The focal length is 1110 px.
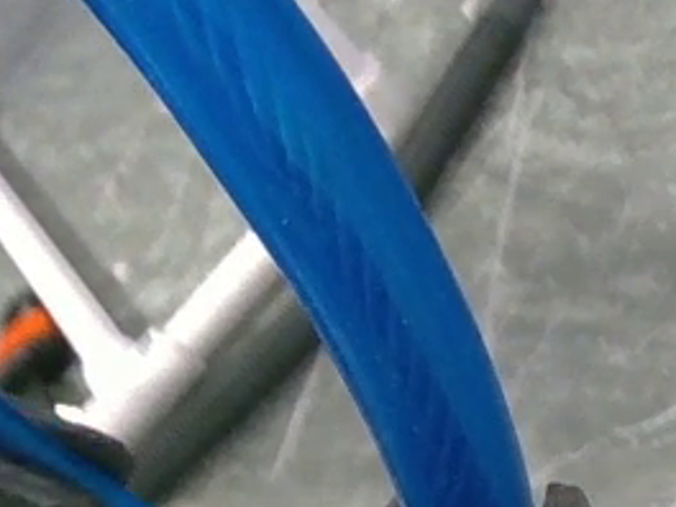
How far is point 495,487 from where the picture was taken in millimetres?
99

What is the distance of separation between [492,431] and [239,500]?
0.450 meters

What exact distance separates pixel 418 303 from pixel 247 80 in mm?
22

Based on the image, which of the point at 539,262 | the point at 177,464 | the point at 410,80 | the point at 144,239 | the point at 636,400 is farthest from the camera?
the point at 144,239

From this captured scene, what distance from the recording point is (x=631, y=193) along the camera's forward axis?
489 millimetres

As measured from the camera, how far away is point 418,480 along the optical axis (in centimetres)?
9.9

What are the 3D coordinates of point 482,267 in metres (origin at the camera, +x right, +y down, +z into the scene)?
(0.068, 0.007, 0.518)

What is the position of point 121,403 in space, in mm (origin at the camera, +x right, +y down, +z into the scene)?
(-104, 75, 571)

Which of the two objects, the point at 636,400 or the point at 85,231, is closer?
the point at 636,400

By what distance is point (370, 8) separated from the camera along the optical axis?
677 millimetres

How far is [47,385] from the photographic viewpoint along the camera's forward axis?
0.648 metres

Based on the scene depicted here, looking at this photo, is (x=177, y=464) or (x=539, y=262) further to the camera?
(x=177, y=464)

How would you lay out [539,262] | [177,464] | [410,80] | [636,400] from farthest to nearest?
1. [410,80]
2. [177,464]
3. [539,262]
4. [636,400]

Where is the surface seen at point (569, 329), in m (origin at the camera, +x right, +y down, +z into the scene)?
(0.100, 0.032, 0.471)

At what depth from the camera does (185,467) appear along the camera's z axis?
557 mm

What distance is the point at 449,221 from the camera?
548 mm

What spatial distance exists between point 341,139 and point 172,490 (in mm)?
497

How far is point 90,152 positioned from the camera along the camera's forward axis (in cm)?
77.3

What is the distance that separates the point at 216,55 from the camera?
0.085 metres

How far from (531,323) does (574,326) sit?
0.022 metres

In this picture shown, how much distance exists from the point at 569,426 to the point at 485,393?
14.29 inches

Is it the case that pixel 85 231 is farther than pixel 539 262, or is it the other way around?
pixel 85 231

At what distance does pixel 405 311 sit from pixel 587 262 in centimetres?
40.6
